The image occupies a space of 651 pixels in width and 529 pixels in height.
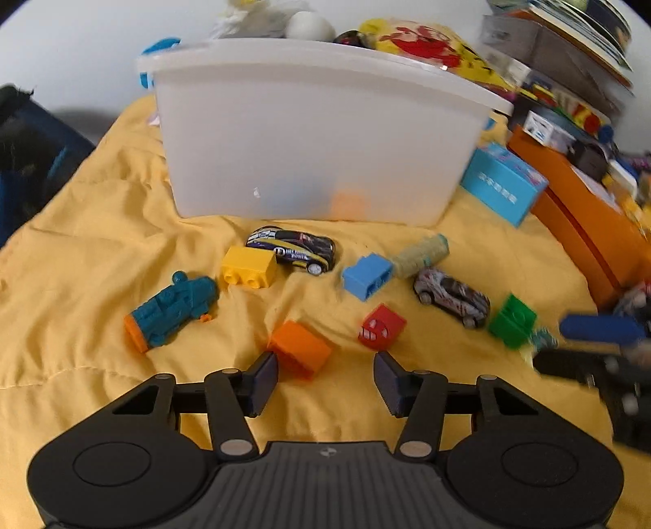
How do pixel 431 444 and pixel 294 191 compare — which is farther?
pixel 294 191

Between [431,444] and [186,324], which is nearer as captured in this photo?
[431,444]

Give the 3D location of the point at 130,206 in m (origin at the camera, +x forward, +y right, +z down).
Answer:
(0.214, -0.165, -0.068)

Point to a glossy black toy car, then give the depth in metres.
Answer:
(295, 248), 0.205 metres

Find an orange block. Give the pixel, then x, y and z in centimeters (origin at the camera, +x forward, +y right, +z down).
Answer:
(300, 349), at (15.8, -1.3, 3.3)

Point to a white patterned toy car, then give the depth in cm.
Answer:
[452, 296], 20.6 cm

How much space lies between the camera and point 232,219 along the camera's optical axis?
8.66 inches

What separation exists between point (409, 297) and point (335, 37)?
56.6cm

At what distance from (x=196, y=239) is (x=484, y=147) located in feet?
1.162

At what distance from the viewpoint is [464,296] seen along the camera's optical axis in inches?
8.06

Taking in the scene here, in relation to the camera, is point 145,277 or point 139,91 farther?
point 139,91

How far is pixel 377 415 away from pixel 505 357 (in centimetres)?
11.1

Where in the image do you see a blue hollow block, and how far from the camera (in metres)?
[366, 276], 0.203 metres

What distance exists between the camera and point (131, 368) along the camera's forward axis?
142 millimetres

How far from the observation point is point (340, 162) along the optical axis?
20.8cm

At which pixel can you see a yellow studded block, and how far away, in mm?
(248, 267), 183 mm

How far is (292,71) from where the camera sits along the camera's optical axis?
5.75 inches

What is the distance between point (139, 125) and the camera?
0.988ft

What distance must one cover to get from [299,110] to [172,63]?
0.087m

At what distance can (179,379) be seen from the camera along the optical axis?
5.86 inches

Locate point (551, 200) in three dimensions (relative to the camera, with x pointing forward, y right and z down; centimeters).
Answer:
(33.0, 32.3, -12.3)

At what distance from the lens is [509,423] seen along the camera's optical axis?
0.062m
